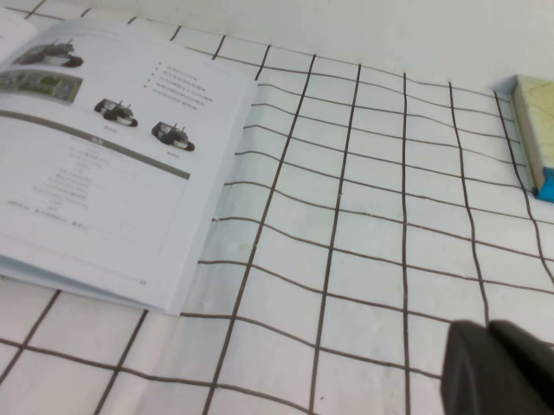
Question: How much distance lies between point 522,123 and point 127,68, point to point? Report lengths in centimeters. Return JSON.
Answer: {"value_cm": 36.3}

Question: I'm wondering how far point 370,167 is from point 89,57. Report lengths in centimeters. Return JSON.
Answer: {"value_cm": 24.3}

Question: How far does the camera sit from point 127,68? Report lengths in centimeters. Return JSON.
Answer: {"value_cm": 43.2}

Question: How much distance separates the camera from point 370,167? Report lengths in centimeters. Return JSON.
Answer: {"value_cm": 42.0}

